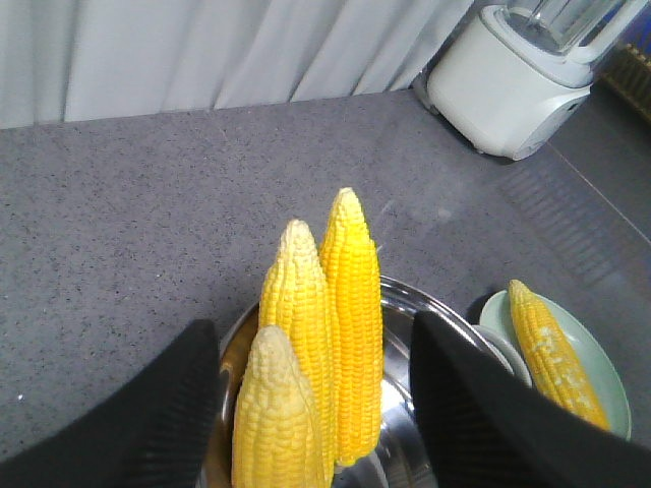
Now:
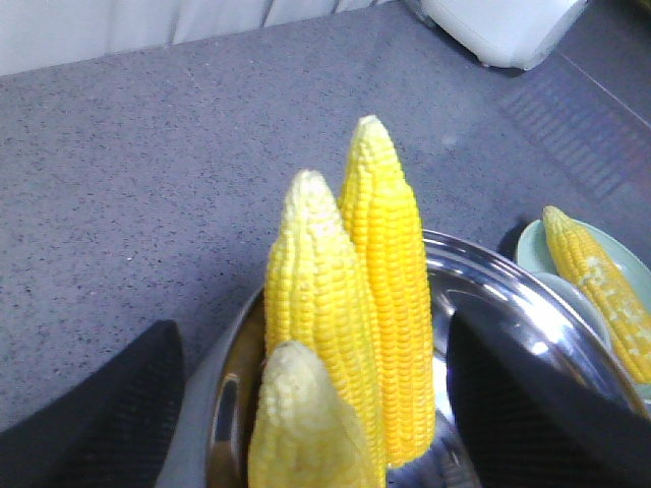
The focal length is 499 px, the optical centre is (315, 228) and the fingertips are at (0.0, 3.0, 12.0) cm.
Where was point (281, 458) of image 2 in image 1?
[257, 399]
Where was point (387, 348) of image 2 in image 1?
[344, 359]
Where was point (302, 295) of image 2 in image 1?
[285, 304]
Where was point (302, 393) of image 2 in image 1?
[275, 356]
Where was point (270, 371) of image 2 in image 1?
[256, 340]
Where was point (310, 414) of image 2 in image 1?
[279, 371]
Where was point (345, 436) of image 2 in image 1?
[300, 394]
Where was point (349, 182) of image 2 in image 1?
[329, 232]
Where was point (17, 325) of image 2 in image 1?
[68, 314]
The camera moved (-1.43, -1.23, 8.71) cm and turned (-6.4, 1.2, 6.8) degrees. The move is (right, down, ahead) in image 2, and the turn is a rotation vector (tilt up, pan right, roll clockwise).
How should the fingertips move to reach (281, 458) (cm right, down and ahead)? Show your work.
Same point in image 1: (257, 399)
Lens distortion: small
Without the rotation = (257, 399) rotated by (6.4, -1.2, -6.8) degrees = (265, 345)
Disparity in y = 345 - 458 = -113 px
Pixels from centre = 345 - 228 = 117 px
Depth = (focal length · move down - pixels from centre · move ahead) / disparity = (499 · (-1.23) - 117 · 8.71) / (-113) = (-613.77 - 1019.07) / (-113) = -1632.84 / (-113) = 14.4 cm
Right of the camera = (x - centre x) · depth / focal length = (281 - 315) · 14.4 / 499 = -1.0 cm
Down from the camera = (y - centre y) · depth / focal length = (458 - 228) · 14.4 / 499 = 6.6 cm
Offset = (right, down, depth) - fingertips = (-1.0, 6.6, 14.4) - (0.0, 3.0, 12.0) = (-1.0, 3.6, 2.4) cm
Between the fingers? no
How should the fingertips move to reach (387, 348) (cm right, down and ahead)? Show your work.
Same point in image 1: (344, 359)
Lens distortion: small
Without the rotation = (344, 359) rotated by (6.4, -1.2, -6.8) degrees = (345, 297)
Disparity in y = 297 - 348 = -51 px
Pixels from centre = 297 - 228 = 69 px
Depth = (focal length · move down - pixels from centre · move ahead) / disparity = (499 · (-1.23) - 69 · 8.71) / (-51) = (-613.77 - 600.99) / (-51) = -1214.76 / (-51) = 23.8 cm
Right of the camera = (x - centre x) · depth / focal length = (387 - 315) · 23.8 / 499 = 3.4 cm
Down from the camera = (y - centre y) · depth / focal length = (348 - 228) · 23.8 / 499 = 5.7 cm
Offset = (right, down, depth) - fingertips = (3.4, 5.7, 23.8) - (0.0, 3.0, 12.0) = (3.4, 2.7, 11.8) cm
Between the fingers? no
